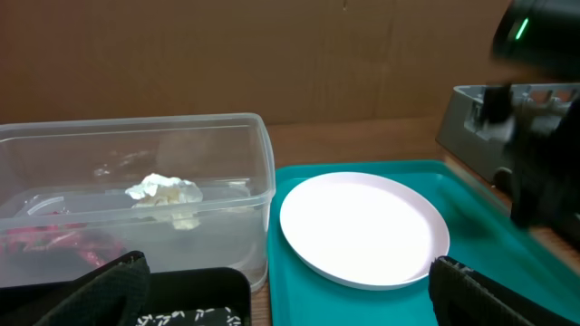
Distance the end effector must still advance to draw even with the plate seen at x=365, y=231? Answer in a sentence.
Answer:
Only counting the approach direction, the plate is forward of the fingertip plane by 200 mm.
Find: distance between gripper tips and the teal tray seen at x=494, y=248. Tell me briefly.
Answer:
The teal tray sits 329 mm from the gripper's fingertips.
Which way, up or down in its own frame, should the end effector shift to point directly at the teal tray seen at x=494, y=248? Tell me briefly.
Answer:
Move down.
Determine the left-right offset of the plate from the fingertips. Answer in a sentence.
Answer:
Lining my fingers up with the plate takes a sideways move of 86 mm to the right.
